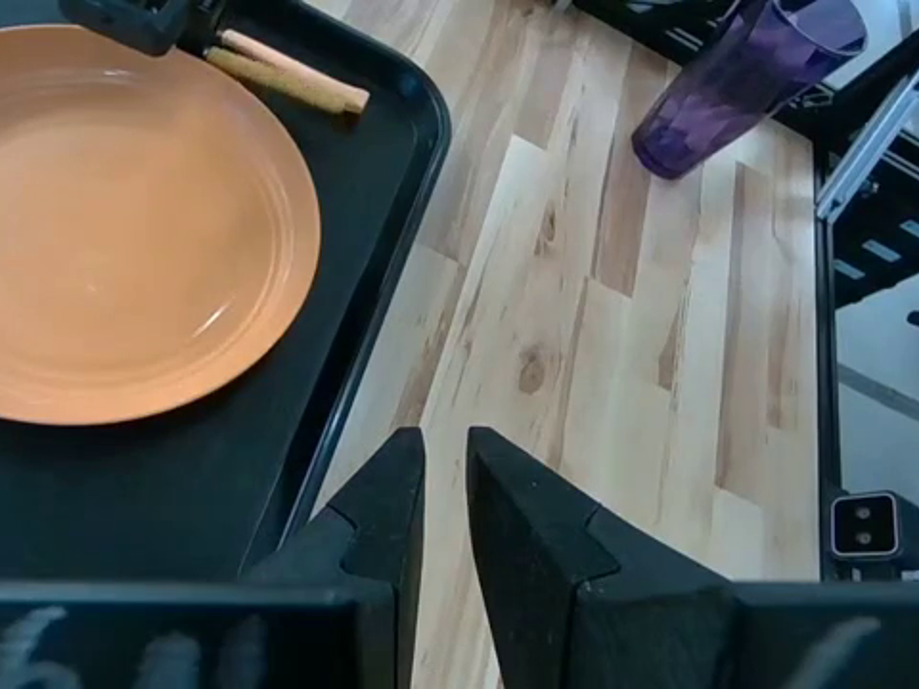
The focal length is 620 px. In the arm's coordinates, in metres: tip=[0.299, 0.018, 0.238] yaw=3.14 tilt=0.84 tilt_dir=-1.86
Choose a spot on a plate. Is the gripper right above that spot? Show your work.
Plate: at (60, 201)
Spot straight below the gripper: (274, 584)
Error right in the picture ≈ -0.142 m
Error up in the picture ≈ 0.204 m
Picture right, in the arm's axes = (cos(yaw), sin(yaw)) = (cos(3.14), sin(3.14)) = (-1.000, 0.002)
Picture up, in the arm's axes = (-sin(yaw), cos(yaw)) = (-0.002, -1.000)
Move = error right × picture right + error up × picture up = -0.142 × (-1.000, 0.002) + 0.204 × (-0.002, -1.000) = (0.142, -0.204) m
Goal = tip + move = (0.299, 0.018) + (0.142, -0.204) = (0.441, -0.186) m
Distance to move = √(0.142² + (-0.204)²) = 0.249 m
Lined up (within 0.02 m)? 0.249 ≥ 0.02, so no
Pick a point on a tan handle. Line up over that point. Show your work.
Tan handle: at (234, 41)
Spot straight below the gripper: (274, 584)
Error right in the picture ≈ -0.061 m
Error up in the picture ≈ 0.356 m
Picture right, in the arm's axes = (cos(yaw), sin(yaw)) = (cos(3.14), sin(3.14)) = (-1.000, 0.002)
Picture up, in the arm's axes = (-sin(yaw), cos(yaw)) = (-0.002, -1.000)
Move = error right × picture right + error up × picture up = -0.061 × (-1.000, 0.002) + 0.356 × (-0.002, -1.000) = (0.060, -0.356) m
Goal = tip + move = (0.299, 0.018) + (0.060, -0.356) = (0.359, -0.338) m
Distance to move = √(0.060² + (-0.356)²) = 0.361 m
Lined up before the move (within 0.02 m)? 0.361 ≥ 0.02, so no
